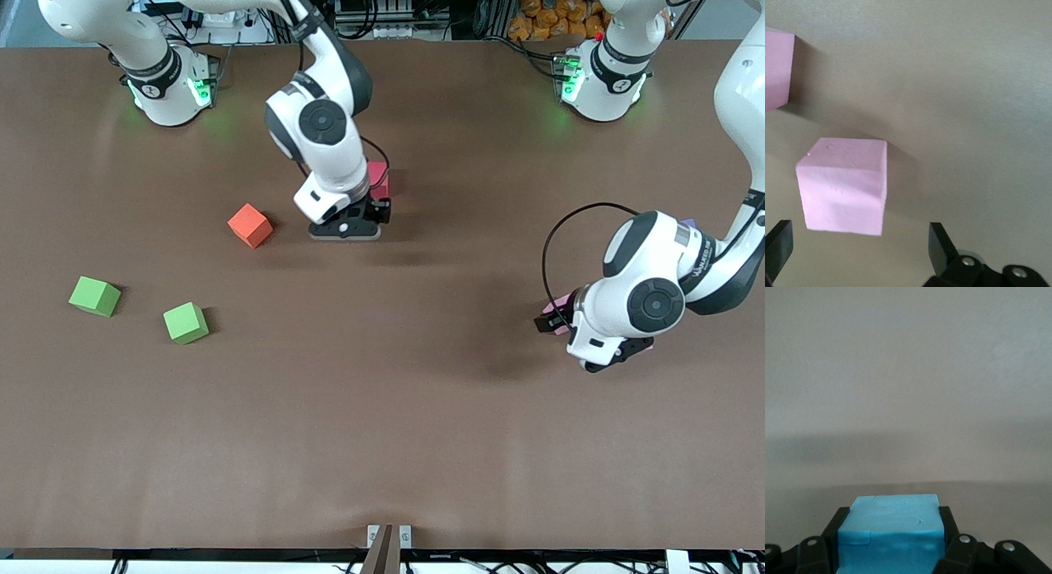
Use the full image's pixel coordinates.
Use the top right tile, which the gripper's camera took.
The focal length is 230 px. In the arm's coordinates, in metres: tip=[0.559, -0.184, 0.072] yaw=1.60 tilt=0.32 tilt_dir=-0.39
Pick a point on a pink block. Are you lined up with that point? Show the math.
Pink block: at (844, 187)
Where the gripper would land: (865, 218)
Gap right in the picture ~ -0.014 m
Gap up in the picture ~ 0.027 m
Picture right, in the arm's axes = (cos(yaw), sin(yaw)) = (cos(1.60), sin(1.60)) = (-0.029, 1.000)
Picture up, in the arm's axes = (-sin(yaw), cos(yaw)) = (-1.000, -0.029)
Move = gap right * picture right + gap up * picture up = -0.014 * (-0.029, 1.000) + 0.027 * (-1.000, -0.029) = (-0.027, -0.015) m
Target = tip + move = (0.559, -0.184) + (-0.027, -0.015) = (0.532, -0.199) m
Distance to move = sqrt((-0.027)**2 + (-0.015)**2) = 0.031 m
Lined up (within 0.02 m)? 0.031 >= 0.02, so no
